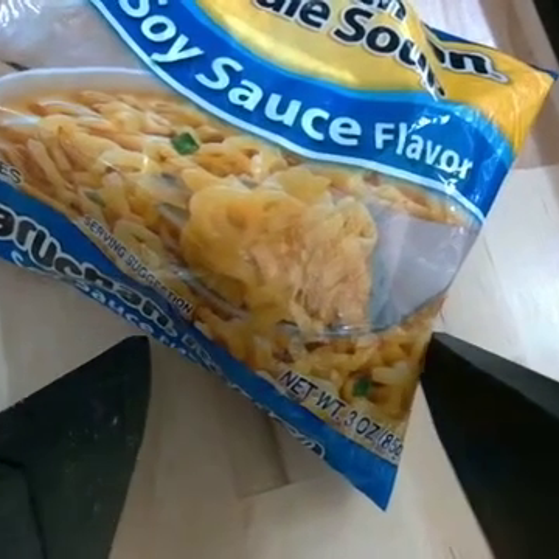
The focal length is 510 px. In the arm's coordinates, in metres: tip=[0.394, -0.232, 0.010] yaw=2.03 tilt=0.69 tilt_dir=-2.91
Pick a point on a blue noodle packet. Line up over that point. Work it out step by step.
Blue noodle packet: at (219, 233)
Where the gripper would land: (296, 363)
Offset right in the picture ≈ -0.021 m
Offset up in the picture ≈ 0.019 m
Picture right, in the arm's axes = (cos(yaw), sin(yaw)) = (cos(2.03), sin(2.03)) = (-0.443, 0.896)
Picture up, in the arm's axes = (-sin(yaw), cos(yaw)) = (-0.896, -0.443)
Move = offset right · picture right + offset up · picture up = -0.021 · (-0.443, 0.896) + 0.019 · (-0.896, -0.443) = (-0.008, -0.027) m
Target = tip + move = (0.394, -0.232) + (-0.008, -0.027) = (0.386, -0.259) m
Distance to move = √((-0.008)² + (-0.027)²) = 0.028 m
Lined up to begin with (within 0.02 m)? 0.028 ≥ 0.02, so no
